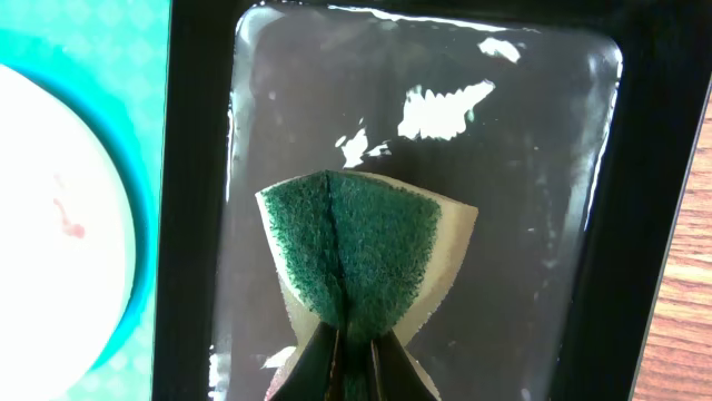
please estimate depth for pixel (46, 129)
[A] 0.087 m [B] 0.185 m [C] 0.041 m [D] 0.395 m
B
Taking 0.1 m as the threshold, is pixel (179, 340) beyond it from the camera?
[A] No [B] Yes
B
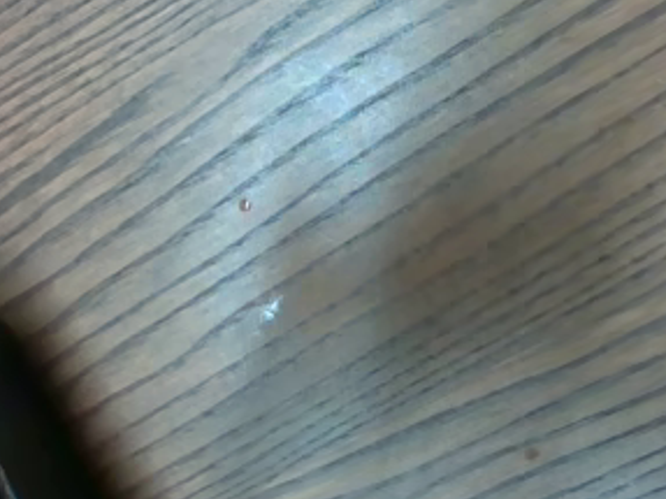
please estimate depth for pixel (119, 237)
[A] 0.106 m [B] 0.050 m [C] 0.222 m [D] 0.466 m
C
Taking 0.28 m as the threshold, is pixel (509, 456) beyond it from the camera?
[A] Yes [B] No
B
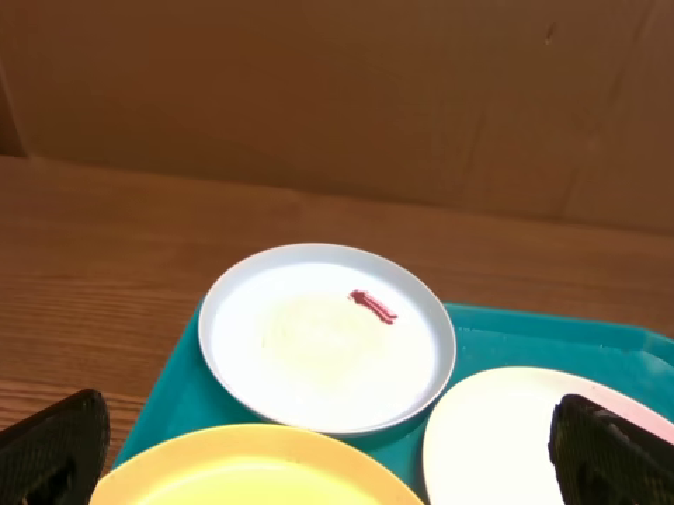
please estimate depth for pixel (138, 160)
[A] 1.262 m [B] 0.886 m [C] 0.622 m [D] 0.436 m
C
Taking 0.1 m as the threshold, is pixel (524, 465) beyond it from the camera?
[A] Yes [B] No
A
